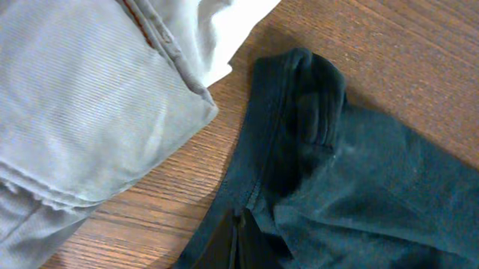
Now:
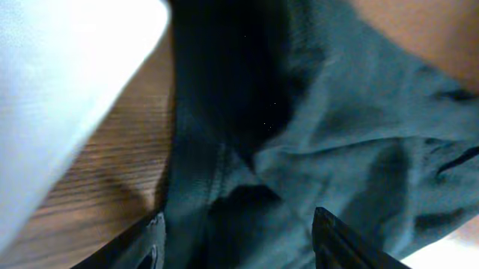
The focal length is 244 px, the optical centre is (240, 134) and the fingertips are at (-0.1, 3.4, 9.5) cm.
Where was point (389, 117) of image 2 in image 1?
[421, 223]
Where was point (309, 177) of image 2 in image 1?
[323, 246]
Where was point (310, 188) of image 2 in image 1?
[321, 257]
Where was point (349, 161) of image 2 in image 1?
[369, 249]
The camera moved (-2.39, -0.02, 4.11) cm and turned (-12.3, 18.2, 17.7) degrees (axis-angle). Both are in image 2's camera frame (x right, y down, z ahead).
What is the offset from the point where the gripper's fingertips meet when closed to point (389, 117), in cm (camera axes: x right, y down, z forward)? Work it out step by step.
Same point in image 1: (421, 223)
Lens distortion: small
Corrected for the turn = (421, 223) rotated by (12.3, -18.2, -17.7) degrees = (326, 121)
Parallax in x = 326 - 389 = -63 px
Pixels from centre = 326 - 240 = 86 px
Depth = (focal length × move right - pixels from centre × move ahead) / parallax = (244 × (-2.39) - 86 × 4.11) / (-63) = (-583.16 - 353.46) / (-63) = -936.62 / (-63) = 14.9 cm
Right of the camera = (x - centre x) × depth / focal length = (389 - 240) × 14.9 / 244 = 9.1 cm
Down from the camera = (y - centre y) × depth / focal length = (117 - 134) × 14.9 / 244 = -1.0 cm
From the fingertips = (right, down, depth) - fingertips = (9.1, -1.0, 14.9) - (-0.1, 3.4, 9.5) = (9.2, -4.4, 5.4) cm
Between the fingers? no
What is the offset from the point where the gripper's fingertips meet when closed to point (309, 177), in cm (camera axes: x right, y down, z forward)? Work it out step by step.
Same point in image 1: (323, 246)
Lens distortion: small
Corrected for the turn = (323, 246) rotated by (12.3, -18.2, -17.7) degrees = (259, 168)
Parallax in x = 259 - 309 = -50 px
Pixels from centre = 259 - 240 = 19 px
Depth = (focal length × move right - pixels from centre × move ahead) / parallax = (244 × (-2.39) - 19 × 4.11) / (-50) = (-583.16 - 78.09) / (-50) = -661.25 / (-50) = 13.2 cm
Right of the camera = (x - centre x) × depth / focal length = (309 - 240) × 13.2 / 244 = 3.7 cm
Down from the camera = (y - centre y) × depth / focal length = (177 - 134) × 13.2 / 244 = 2.3 cm
From the fingertips = (right, down, depth) - fingertips = (3.7, 2.3, 13.2) - (-0.1, 3.4, 9.5) = (3.8, -1.1, 3.7) cm
Between the fingers? no
